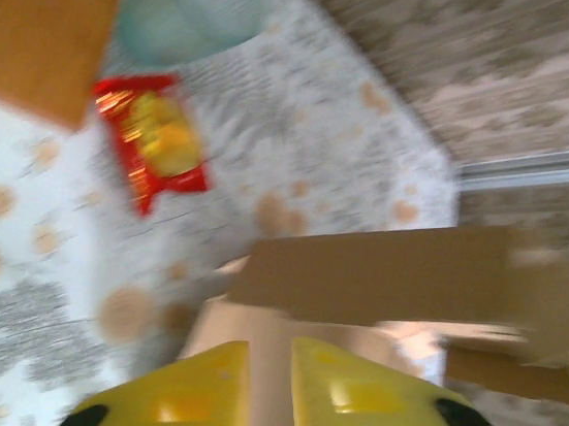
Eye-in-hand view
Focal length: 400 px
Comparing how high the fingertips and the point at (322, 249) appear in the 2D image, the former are lower.
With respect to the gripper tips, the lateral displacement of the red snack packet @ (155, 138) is 80 mm to the left.
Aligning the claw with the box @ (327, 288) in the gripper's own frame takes 32 mm to the right and 57 mm down.
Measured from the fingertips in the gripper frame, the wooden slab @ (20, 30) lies 149 mm to the left, 66 mm up and 193 mm forward.
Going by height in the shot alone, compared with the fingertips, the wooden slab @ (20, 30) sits higher.
